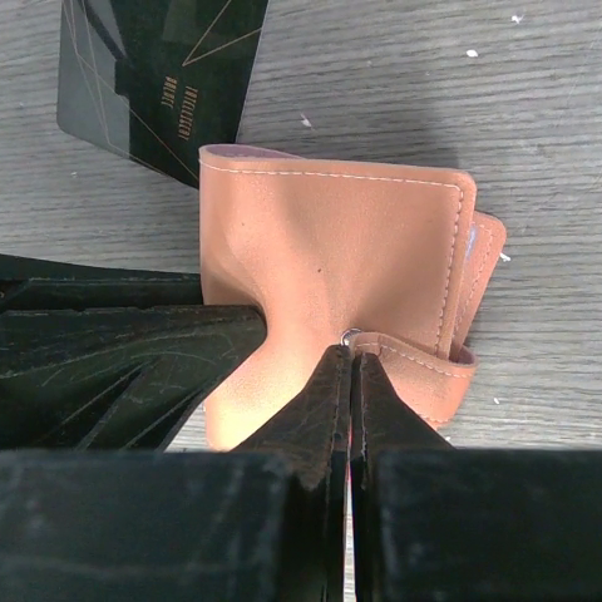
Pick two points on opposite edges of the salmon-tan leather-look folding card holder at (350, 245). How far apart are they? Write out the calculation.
Real size ≈ 7.9 cm
Edges: (203, 297), (482, 297)
Size in the image = 482 − 203 = 279 px
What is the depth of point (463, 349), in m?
0.160
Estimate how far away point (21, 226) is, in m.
0.180
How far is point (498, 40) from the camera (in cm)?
12.5
